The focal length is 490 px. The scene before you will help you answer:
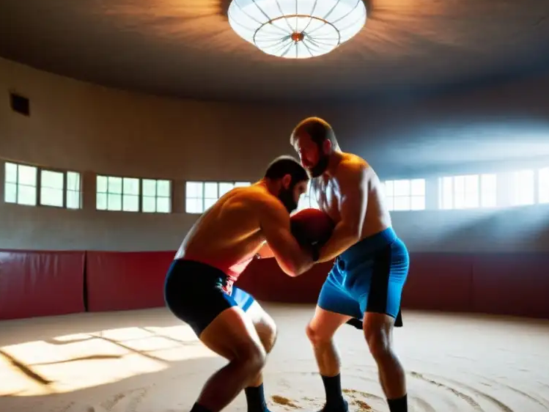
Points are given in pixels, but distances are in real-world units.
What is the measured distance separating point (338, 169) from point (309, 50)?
3.13m

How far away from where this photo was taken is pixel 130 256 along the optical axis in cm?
766

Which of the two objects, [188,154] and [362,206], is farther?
[188,154]

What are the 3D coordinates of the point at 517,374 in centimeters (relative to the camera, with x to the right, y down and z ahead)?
(174, 121, 343)

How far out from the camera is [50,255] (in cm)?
692

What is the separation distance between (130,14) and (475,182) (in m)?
6.11

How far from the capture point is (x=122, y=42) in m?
6.46

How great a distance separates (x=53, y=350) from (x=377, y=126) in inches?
242

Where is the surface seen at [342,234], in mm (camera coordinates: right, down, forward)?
(317, 131, 2273)

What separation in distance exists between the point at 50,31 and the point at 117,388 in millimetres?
4815

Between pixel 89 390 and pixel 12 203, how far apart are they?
195 inches

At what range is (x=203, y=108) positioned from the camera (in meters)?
8.95

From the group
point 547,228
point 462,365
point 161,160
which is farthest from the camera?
point 161,160

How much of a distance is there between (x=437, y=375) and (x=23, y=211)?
6.32 m

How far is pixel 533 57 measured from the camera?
21.7 ft

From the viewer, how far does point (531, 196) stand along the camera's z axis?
785cm

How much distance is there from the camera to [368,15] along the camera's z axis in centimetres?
546

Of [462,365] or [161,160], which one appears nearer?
[462,365]

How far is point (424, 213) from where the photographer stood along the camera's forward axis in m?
8.58

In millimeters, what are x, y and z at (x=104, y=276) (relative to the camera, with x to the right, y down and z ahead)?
(-2512, 1039, 7444)

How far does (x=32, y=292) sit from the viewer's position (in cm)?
673

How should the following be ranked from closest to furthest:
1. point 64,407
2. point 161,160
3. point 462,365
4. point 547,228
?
point 64,407 → point 462,365 → point 547,228 → point 161,160

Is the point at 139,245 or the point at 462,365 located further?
the point at 139,245
